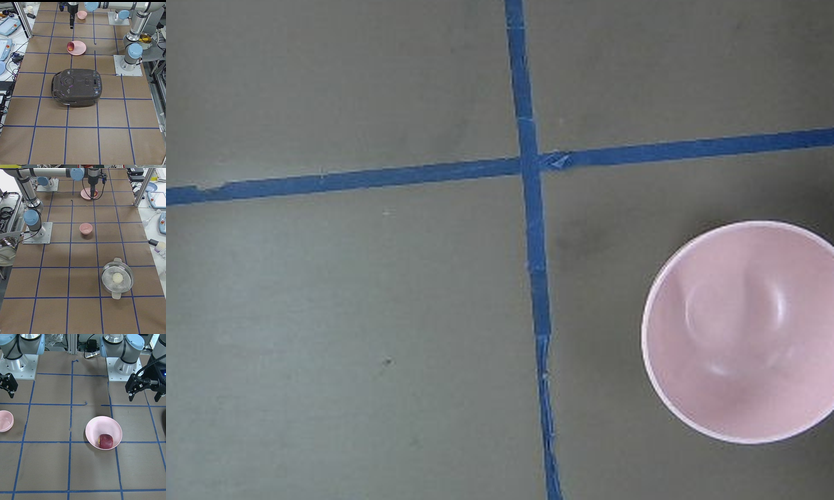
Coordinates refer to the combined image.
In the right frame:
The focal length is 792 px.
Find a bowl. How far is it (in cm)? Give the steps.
Location: (755, 329)
Edges: (756, 222), (756, 443)
Size in pixels = 443 − 222 = 221 px
Physical size ≈ 11.9 cm
Depth = focal length × physical size ÷ size in pixels = 792 × 11.9 ÷ 221 = 42.6 cm
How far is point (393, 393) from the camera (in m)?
0.470
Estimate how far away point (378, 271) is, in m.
0.459
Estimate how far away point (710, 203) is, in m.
0.460
